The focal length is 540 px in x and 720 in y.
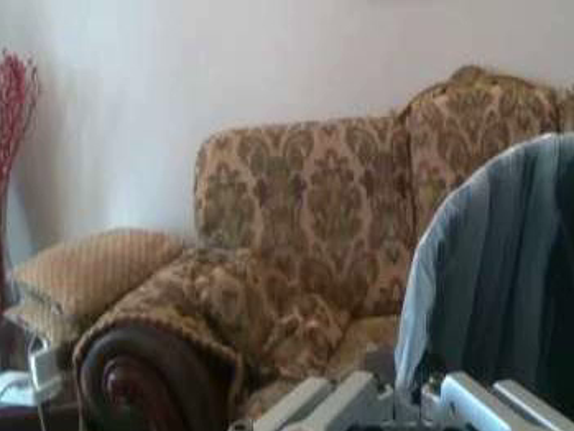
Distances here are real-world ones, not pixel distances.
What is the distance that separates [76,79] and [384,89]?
121.2 cm

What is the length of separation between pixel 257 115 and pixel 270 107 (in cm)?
5.8

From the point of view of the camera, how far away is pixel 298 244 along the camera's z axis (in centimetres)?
182.0

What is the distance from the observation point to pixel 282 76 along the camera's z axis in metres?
2.12

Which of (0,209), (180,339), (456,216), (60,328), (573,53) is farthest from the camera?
(0,209)

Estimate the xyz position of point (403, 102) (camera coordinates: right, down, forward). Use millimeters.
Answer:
(462, -337, 2060)

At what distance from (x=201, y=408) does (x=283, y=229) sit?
0.62 meters

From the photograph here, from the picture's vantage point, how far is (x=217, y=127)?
85.30 inches

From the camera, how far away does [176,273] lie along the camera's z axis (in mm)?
1633

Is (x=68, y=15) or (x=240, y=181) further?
(x=68, y=15)

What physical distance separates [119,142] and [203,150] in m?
0.50

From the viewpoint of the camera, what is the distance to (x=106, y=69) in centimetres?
222.1

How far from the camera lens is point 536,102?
1.75 meters

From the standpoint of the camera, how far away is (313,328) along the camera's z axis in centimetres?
149.4

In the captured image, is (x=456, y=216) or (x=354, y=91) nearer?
(x=456, y=216)

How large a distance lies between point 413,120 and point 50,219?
4.874ft

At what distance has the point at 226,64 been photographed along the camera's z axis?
2150 millimetres

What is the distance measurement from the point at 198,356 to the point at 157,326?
0.358 feet

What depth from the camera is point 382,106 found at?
6.814ft

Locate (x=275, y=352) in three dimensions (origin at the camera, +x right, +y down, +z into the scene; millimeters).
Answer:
(-25, 268, 1441)

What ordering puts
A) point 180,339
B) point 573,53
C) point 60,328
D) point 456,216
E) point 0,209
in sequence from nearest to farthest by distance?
point 456,216, point 180,339, point 60,328, point 573,53, point 0,209

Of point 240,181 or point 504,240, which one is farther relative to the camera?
point 240,181

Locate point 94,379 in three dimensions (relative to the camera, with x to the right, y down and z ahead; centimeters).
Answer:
(-44.1, 28.4, 134.9)
